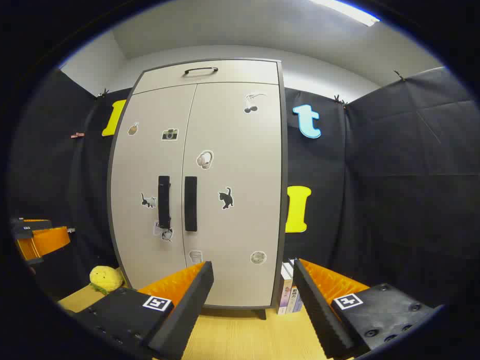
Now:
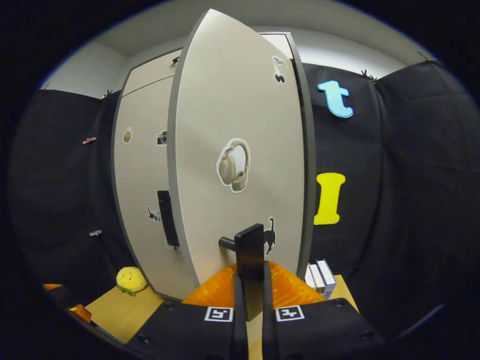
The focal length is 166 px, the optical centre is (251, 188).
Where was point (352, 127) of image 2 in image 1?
[319, 147]
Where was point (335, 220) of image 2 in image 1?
[302, 229]
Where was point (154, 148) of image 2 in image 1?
[160, 141]
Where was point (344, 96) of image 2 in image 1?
[314, 119]
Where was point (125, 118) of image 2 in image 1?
[133, 114]
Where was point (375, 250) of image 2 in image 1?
[343, 256]
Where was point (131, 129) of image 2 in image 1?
[138, 124]
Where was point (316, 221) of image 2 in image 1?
[286, 228]
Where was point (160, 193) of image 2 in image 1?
[161, 177]
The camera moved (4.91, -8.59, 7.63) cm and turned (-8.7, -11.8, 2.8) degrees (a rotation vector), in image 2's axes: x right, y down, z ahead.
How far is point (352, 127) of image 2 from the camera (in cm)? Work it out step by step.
In image 1: (319, 147)
Lens distortion: too large to triangulate
Estimated depth: about 73.8 cm
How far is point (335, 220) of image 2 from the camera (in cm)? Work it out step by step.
In image 1: (302, 229)
Lens distortion: too large to triangulate
Estimated depth: about 86.3 cm
